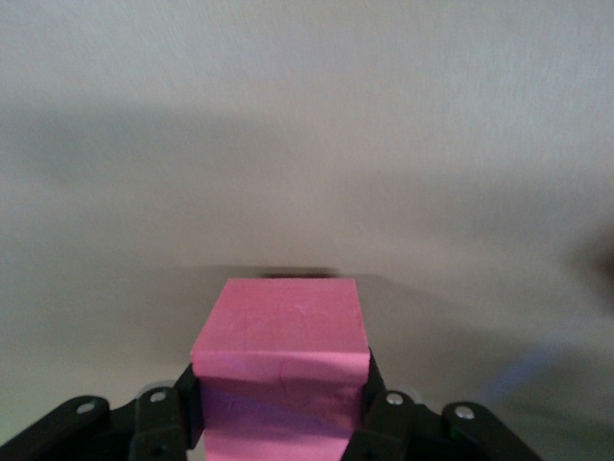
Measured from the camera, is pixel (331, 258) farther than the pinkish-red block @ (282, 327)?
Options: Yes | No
Yes
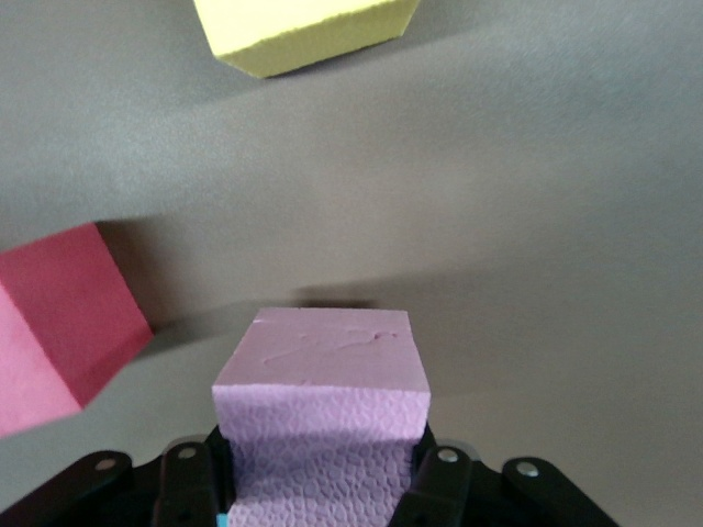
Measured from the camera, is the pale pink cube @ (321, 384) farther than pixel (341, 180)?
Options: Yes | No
No
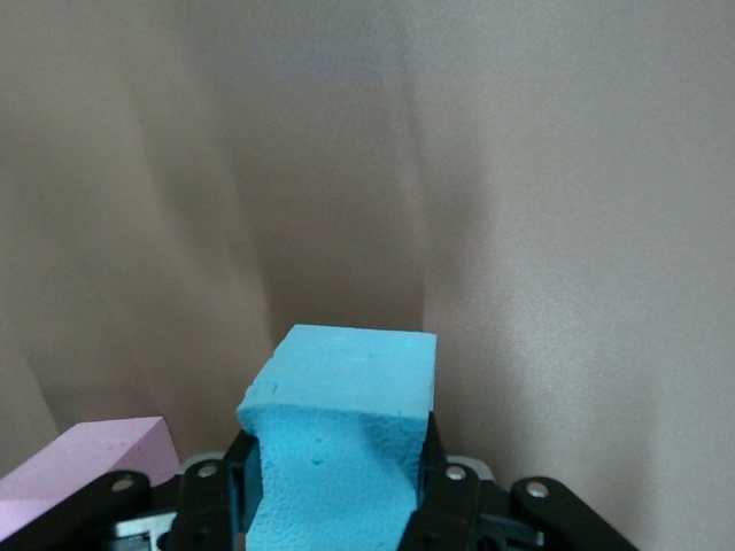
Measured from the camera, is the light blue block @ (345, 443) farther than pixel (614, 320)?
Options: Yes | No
No
